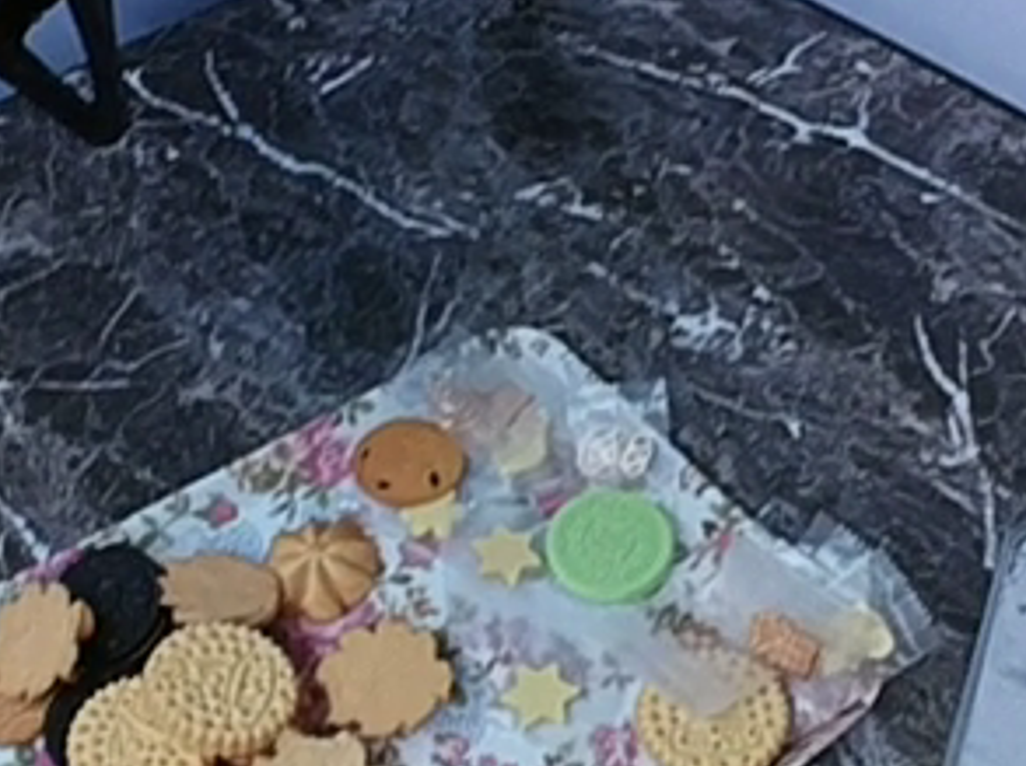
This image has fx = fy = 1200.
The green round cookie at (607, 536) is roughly 1.7 inches across.
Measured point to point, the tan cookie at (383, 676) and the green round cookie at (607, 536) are 3.7 inches apart.
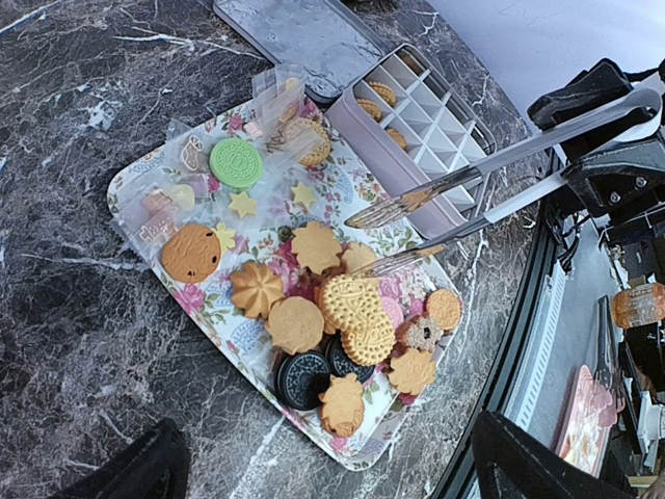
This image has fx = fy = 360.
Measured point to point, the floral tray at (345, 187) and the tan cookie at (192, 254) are 6.3 inches apart.
